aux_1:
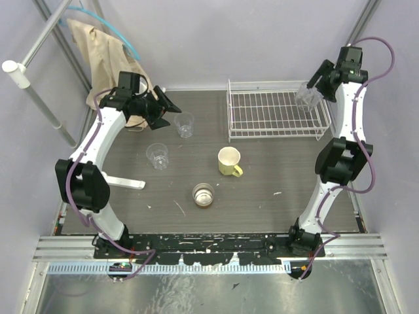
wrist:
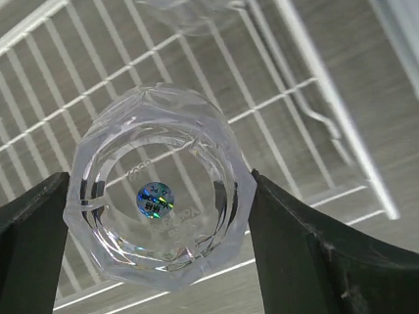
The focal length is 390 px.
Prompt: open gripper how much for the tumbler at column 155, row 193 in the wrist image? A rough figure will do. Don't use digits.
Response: six centimetres

